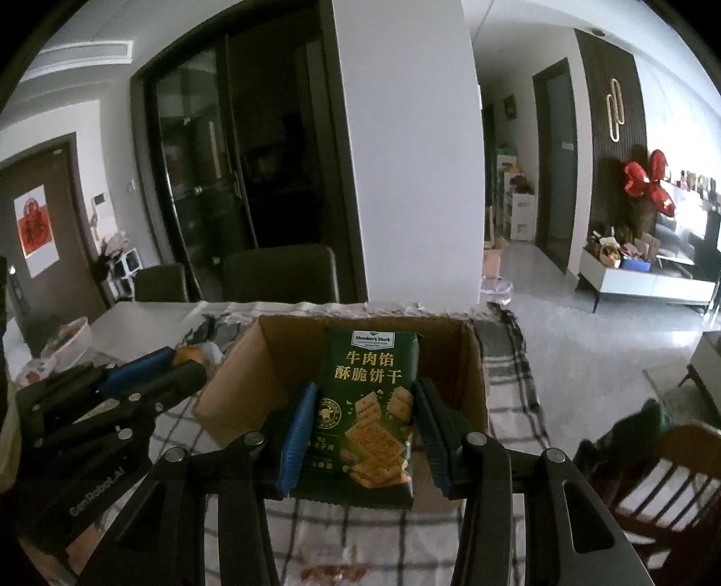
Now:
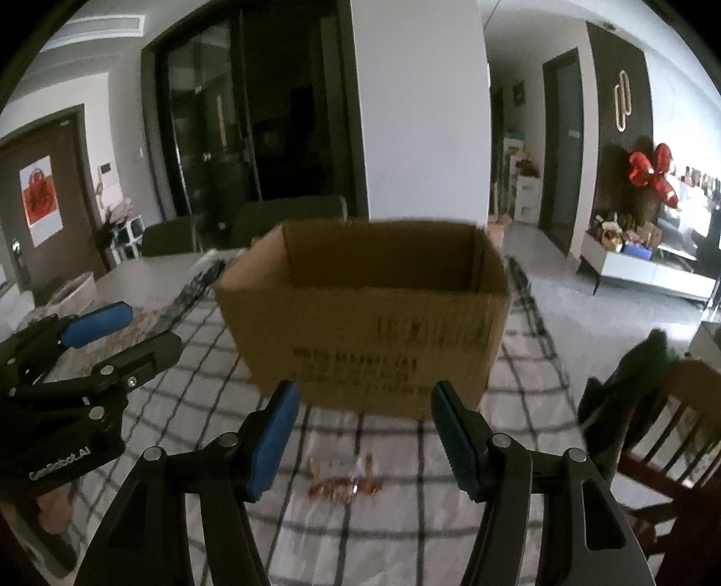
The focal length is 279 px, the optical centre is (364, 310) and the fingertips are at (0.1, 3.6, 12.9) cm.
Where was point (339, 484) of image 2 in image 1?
[327, 573]
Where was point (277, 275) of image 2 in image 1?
[258, 370]
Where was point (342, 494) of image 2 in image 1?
[330, 580]
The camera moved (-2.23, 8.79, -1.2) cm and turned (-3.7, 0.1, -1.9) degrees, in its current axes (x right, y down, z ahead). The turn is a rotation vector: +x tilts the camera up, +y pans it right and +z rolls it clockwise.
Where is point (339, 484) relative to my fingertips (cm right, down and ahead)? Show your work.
Same point in image 1: (327, 573)
Lens distortion: too large to triangulate
Depth by eye ≈ 19.7 cm
Right of the camera ≈ -2.1 cm
Down from the camera ≈ 14.3 cm
From the fingertips = (right, down, depth) - fingertips = (-2.1, 14.3, 19.7) - (0.1, 3.6, 12.9) = (-2.2, 10.7, 6.8) cm
Would closing now pinch that exact spot? no
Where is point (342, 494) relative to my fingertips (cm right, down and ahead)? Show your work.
Same point in image 1: (330, 580)
Lens distortion: too large to triangulate
Depth by eye ≈ 19.1 cm
Right of the camera ≈ -1.8 cm
Down from the camera ≈ 15.0 cm
From the fingertips = (right, down, depth) - fingertips = (-1.8, 15.0, 19.1) - (0.1, 3.6, 12.9) = (-1.9, 11.4, 6.2) cm
Would closing now pinch that exact spot? no
